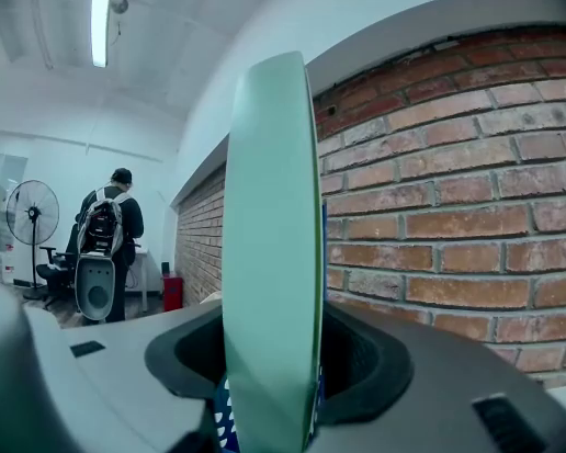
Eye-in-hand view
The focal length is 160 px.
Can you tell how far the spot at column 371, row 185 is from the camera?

Roughly 33.7cm from the viewpoint.

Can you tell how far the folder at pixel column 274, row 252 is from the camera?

Roughly 6.3cm from the viewpoint.

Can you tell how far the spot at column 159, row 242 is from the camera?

Roughly 212.9cm from the viewpoint.

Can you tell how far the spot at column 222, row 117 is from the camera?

Roughly 74.2cm from the viewpoint.

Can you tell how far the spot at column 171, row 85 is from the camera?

Roughly 170.4cm from the viewpoint.

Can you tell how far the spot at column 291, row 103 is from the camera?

Roughly 6.8cm from the viewpoint.

